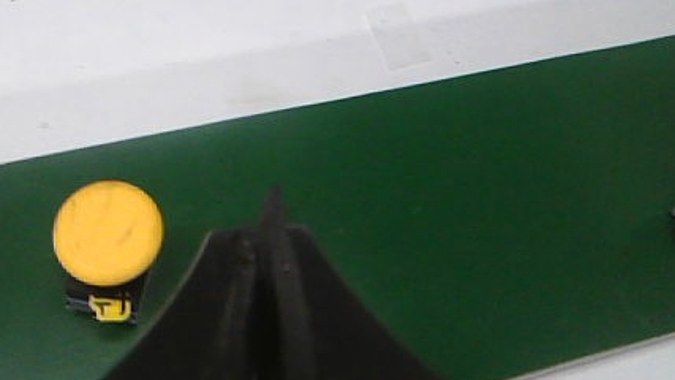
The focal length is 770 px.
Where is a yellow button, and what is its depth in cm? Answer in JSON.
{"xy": [109, 225], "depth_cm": 29.0}
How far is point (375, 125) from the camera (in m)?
0.39
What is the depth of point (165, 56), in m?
0.47
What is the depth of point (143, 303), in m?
0.33
